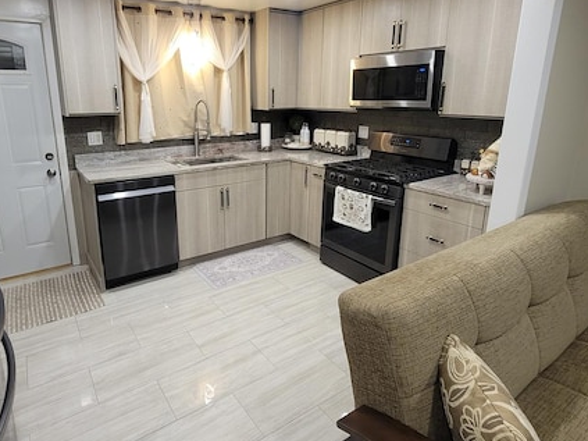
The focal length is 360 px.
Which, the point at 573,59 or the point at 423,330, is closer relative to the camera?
the point at 423,330

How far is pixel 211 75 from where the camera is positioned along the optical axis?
3514 mm

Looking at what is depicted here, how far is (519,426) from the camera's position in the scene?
1020mm

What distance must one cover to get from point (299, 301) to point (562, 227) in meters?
1.72

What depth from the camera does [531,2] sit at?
188cm

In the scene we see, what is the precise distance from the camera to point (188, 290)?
303 centimetres

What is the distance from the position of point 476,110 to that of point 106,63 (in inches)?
111

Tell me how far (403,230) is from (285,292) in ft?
3.42

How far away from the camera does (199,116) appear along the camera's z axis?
3576 mm

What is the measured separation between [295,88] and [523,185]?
248cm

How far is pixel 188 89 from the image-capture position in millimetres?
3416

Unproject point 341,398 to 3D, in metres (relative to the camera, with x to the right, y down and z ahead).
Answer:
(0.23, 0.92, 2.08)

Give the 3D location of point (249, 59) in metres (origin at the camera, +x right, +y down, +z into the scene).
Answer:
(-0.49, -1.73, 3.70)

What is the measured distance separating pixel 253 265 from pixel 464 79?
229 centimetres

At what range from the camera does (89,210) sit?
9.42ft

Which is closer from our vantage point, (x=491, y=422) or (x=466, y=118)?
(x=491, y=422)

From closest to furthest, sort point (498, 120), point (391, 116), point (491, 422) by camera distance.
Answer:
1. point (491, 422)
2. point (498, 120)
3. point (391, 116)

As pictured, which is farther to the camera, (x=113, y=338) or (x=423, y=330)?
(x=113, y=338)

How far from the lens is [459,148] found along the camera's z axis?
304 cm

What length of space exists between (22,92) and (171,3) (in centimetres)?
152

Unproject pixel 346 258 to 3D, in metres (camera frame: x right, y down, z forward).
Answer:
(0.43, 0.30, 3.29)

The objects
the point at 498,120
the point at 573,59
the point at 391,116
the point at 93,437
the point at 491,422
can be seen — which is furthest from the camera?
the point at 391,116

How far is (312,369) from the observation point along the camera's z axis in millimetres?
2264
